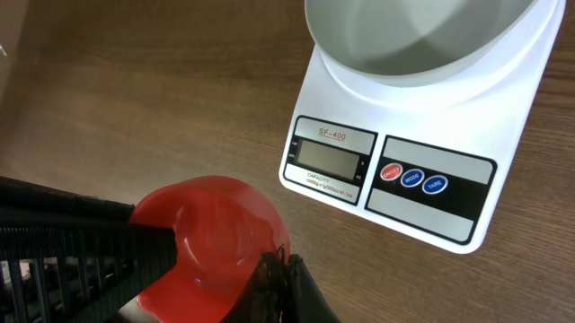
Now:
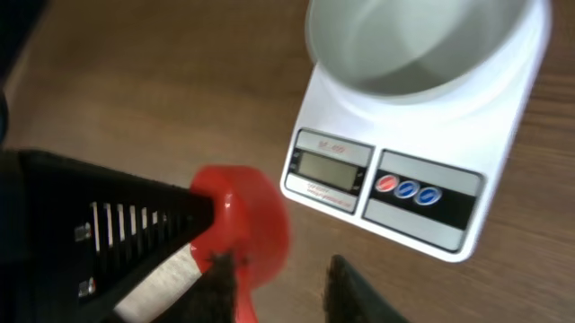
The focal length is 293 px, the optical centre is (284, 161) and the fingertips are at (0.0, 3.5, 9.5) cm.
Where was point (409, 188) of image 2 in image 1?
[415, 177]
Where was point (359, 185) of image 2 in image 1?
[362, 174]
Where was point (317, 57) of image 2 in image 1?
[314, 38]
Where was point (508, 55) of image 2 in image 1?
[529, 27]
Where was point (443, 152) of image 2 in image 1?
[450, 138]
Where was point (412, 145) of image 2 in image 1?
[418, 131]
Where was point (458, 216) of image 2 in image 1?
[467, 205]
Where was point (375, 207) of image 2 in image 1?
[379, 197]
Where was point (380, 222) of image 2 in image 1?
[384, 212]
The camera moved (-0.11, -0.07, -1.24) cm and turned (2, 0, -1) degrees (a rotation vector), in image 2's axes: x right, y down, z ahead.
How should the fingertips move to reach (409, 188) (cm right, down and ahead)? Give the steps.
In image 1: (415, 177)
Lens distortion: small
Without the rotation = (415, 177) rotated by (-2, 0, 1) degrees = (415, 190)
Parallax in x = 415 - 409 = 6 px, too small to triangulate
Depth by eye ≈ 20.7 cm
Right of the camera = (x - centre x) * depth / focal length = (409 - 284) * 20.7 / 293 = 8.8 cm
Down from the camera = (y - centre y) * depth / focal length = (188 - 161) * 20.7 / 293 = 1.9 cm
Offset = (right, down, depth) - fingertips = (8.8, 1.9, 20.7) - (0.0, 3.5, 9.5) = (8.8, -1.6, 11.2) cm
Between the fingers? no
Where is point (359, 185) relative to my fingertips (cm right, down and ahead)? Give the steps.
In image 1: (362, 174)
Lens distortion: small
Without the rotation = (362, 174) rotated by (-2, 0, 1) degrees = (362, 186)
Parallax in x = 362 - 359 = 3 px, too small to triangulate
Depth by eye ≈ 22.7 cm
Right of the camera = (x - centre x) * depth / focal length = (359 - 284) * 22.7 / 293 = 5.8 cm
Down from the camera = (y - centre y) * depth / focal length = (185 - 161) * 22.7 / 293 = 1.9 cm
Offset = (right, down, depth) - fingertips = (5.8, 1.9, 22.7) - (0.0, 3.5, 9.5) = (5.8, -1.6, 13.2) cm
Between the fingers? no
